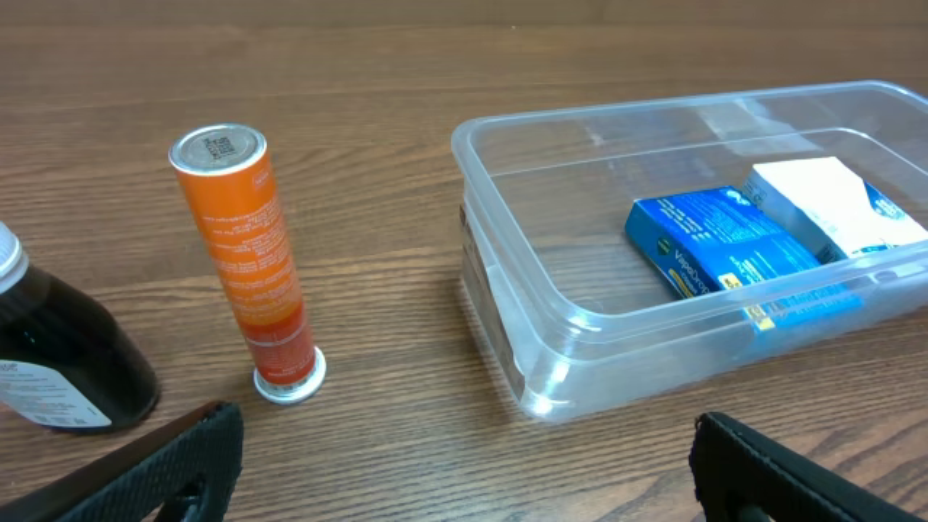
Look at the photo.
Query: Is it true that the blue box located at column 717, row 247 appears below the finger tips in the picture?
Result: No.
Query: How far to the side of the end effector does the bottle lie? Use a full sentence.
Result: The off-center distance of the bottle from the gripper centerline is 149 mm left.
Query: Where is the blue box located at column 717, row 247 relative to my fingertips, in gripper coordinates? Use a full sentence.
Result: The TCP reaches the blue box located at column 717, row 247 after a tool-frame translation of 150 mm right, 43 mm down and 186 mm forward.
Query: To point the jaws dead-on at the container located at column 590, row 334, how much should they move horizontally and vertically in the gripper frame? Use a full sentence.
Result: The sideways and vertical offset from the gripper's axis to the container located at column 590, row 334 is 44 mm right and 22 mm down.
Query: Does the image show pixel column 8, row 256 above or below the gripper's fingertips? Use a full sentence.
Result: In the image, pixel column 8, row 256 is above the gripper's fingertips.
